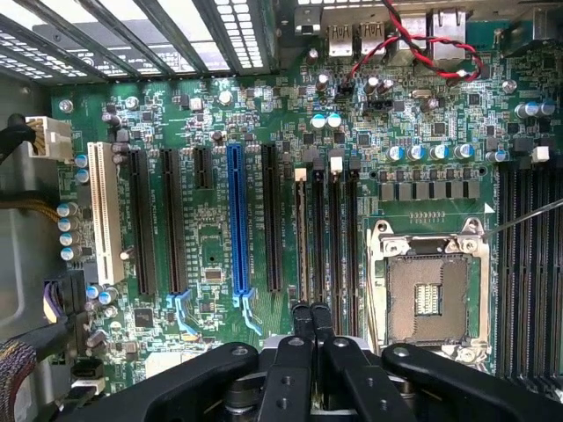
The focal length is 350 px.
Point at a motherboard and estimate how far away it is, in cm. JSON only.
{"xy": [227, 201], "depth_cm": 21.7}
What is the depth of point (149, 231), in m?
0.22
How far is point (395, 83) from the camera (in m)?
0.21
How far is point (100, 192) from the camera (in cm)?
20.5
